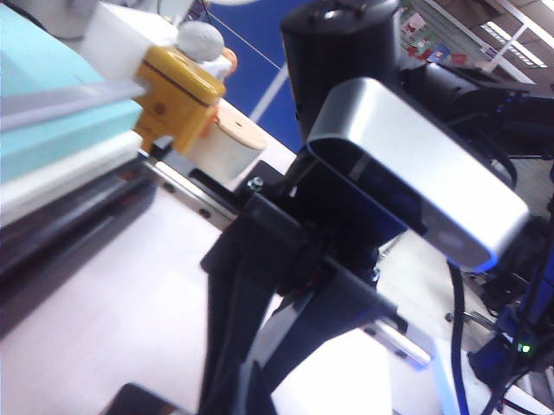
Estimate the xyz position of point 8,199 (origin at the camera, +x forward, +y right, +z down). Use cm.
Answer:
(21.8, -15.3, -0.5)

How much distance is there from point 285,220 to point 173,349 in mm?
174

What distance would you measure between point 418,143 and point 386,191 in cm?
2.0

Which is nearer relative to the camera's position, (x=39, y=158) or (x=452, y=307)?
(x=39, y=158)

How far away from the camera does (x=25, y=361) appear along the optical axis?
226 mm

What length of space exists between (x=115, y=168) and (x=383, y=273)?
2.70 metres

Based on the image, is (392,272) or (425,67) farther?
(392,272)

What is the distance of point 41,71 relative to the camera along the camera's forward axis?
0.29m

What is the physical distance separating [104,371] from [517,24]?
5.04 meters

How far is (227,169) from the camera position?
1.816ft

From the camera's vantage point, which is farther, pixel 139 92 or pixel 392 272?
pixel 392 272

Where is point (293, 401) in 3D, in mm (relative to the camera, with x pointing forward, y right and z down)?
(330, 8, 162)

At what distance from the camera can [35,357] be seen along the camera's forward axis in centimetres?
23.2

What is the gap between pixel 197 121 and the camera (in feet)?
1.42

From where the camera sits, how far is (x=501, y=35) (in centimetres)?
417.8

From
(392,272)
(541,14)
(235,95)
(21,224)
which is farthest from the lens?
(541,14)

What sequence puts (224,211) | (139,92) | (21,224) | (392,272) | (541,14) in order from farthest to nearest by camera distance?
(541,14) > (392,272) > (139,92) > (21,224) > (224,211)

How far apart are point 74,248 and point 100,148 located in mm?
84

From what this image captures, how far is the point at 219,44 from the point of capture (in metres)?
0.54

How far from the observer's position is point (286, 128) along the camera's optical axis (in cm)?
245.1

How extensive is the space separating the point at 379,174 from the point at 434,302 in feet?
10.51

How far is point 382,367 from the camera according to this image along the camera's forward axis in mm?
455

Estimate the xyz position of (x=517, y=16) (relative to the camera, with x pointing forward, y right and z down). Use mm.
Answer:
(4073, 2414, -1993)
